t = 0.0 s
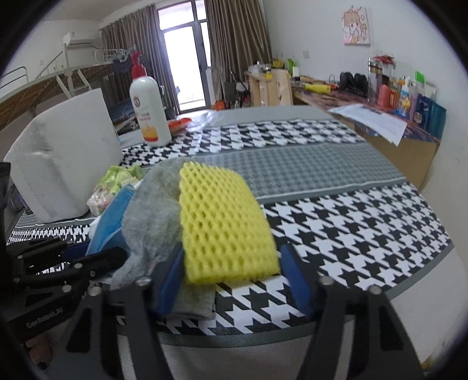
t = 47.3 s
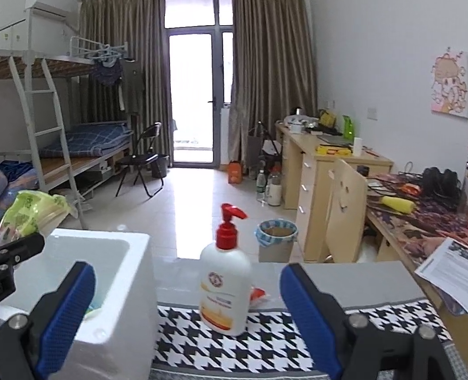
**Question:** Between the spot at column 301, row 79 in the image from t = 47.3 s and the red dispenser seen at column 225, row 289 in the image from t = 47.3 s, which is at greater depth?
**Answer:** the spot at column 301, row 79 in the image from t = 47.3 s

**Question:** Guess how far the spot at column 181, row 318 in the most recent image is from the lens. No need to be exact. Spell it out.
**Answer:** thirty-nine centimetres

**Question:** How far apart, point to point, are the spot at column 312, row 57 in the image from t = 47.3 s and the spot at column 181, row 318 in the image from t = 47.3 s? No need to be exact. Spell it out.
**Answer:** three hundred sixty-four centimetres

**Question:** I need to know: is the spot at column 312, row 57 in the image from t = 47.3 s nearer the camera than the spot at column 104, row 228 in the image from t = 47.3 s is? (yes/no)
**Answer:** no

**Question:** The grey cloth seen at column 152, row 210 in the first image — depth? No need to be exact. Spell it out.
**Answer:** eleven centimetres

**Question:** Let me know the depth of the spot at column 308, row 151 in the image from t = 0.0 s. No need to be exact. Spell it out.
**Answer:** twenty-five centimetres

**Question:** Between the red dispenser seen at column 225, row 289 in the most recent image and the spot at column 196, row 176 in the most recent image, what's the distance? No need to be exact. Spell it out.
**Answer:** three hundred twenty-three centimetres

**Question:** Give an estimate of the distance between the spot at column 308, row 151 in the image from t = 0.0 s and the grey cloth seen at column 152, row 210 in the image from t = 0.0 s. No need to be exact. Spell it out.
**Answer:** twenty-three centimetres

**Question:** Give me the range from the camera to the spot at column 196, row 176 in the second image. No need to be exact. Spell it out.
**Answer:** three hundred fifty-one centimetres

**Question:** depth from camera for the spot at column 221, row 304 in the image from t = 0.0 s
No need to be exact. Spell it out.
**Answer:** eleven centimetres

